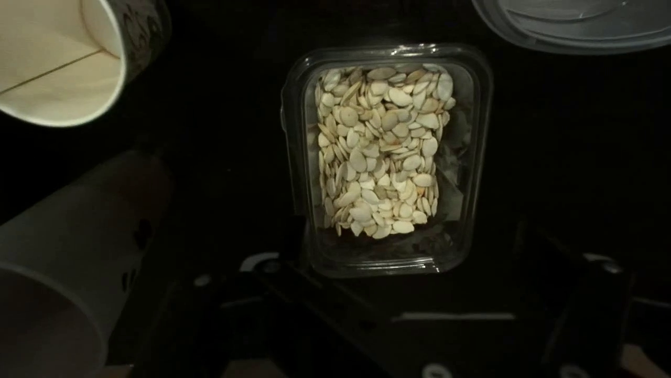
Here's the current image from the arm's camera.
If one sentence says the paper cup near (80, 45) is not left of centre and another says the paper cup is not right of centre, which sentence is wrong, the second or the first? The first.
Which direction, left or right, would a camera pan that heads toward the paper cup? Left.
